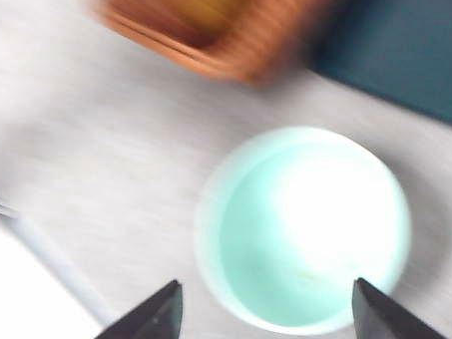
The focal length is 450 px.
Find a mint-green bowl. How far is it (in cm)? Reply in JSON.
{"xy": [302, 214], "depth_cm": 32.1}
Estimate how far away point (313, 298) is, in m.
0.296
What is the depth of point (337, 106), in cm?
34.4
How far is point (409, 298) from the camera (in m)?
0.274
